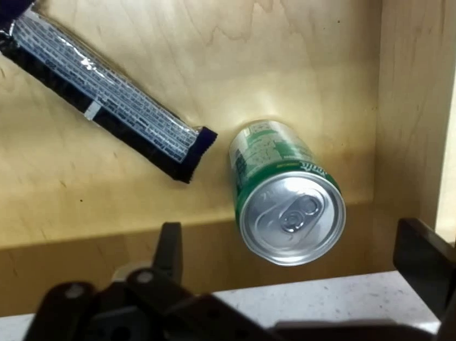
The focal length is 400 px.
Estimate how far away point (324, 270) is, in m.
0.342
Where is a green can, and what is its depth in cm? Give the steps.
Position in the image: (287, 190)
Opposite edges: (235, 197), (338, 187)
Span in the image = √((338 - 235)² + (197 - 187)²) = 103 px
Actual span ≈ 5.2 cm
Depth = focal length × actual span / span in the image = 400 × 5.2 / 103 = 20.2 cm
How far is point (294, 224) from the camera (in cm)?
20.5
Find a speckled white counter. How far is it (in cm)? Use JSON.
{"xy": [330, 299], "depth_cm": 17.6}
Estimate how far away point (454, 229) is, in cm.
22.4
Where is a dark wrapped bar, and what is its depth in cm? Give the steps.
Position in the image: (102, 96)
Opposite edges: (78, 110), (109, 66)
Span in the image = √((109 - 78)² + (110 - 66)²) = 54 px
Actual span ≈ 3.5 cm
Depth = focal length × actual span / span in the image = 400 × 3.5 / 54 = 25.9 cm
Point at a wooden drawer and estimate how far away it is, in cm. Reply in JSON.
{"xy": [15, 185], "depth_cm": 30.1}
